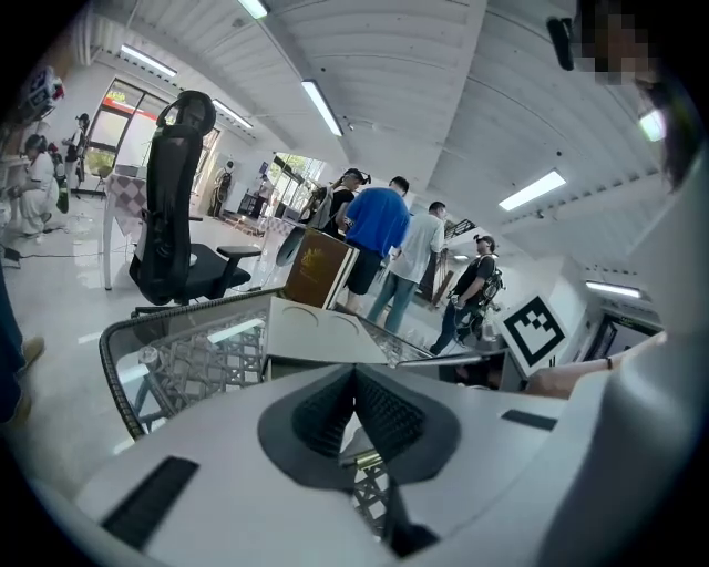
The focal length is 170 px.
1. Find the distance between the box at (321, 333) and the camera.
~32.8 centimeters.
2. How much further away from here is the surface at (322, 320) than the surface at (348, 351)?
~6.2 centimeters.
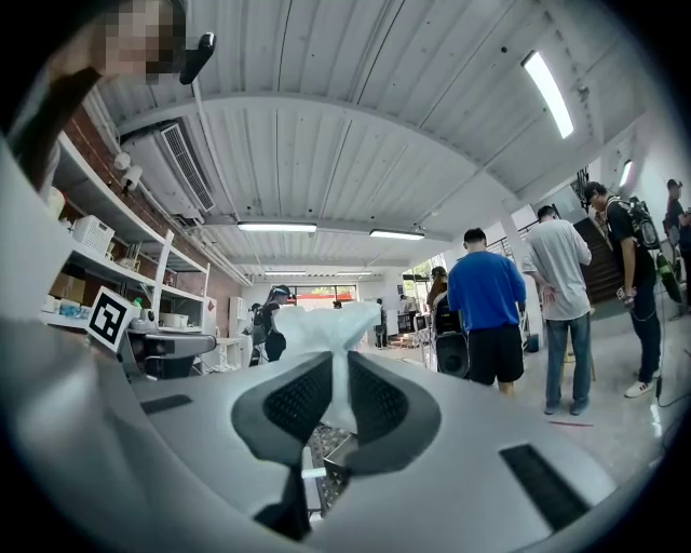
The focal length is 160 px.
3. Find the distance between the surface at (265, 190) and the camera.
~208.3 centimeters.
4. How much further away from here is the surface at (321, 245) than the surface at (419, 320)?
~138.3 centimeters.
